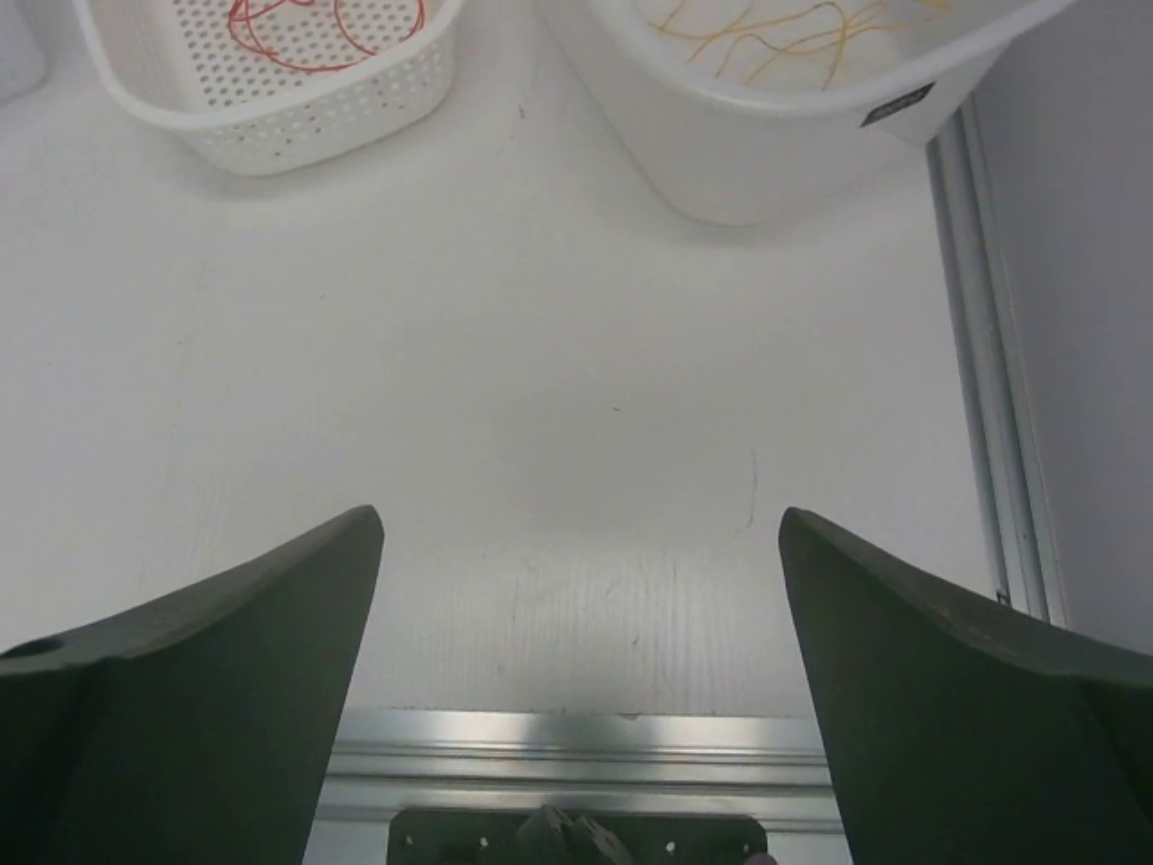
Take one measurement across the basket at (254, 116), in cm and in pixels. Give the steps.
Actual size ~ 20.9 cm
Edges: (107, 87), (449, 87)
Size in the image = 449 - 107 = 342 px
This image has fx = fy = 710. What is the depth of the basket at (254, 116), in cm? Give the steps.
Distance from the camera = focal length * actual size / size in the image = 710 * 20.9 / 342 = 43.4 cm
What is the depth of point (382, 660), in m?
0.40
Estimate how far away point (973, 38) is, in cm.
35.5
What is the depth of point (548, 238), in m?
0.48
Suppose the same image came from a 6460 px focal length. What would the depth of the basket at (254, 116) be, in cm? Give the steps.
Distance from the camera = focal length * actual size / size in the image = 6460 * 20.9 / 342 = 394.8 cm
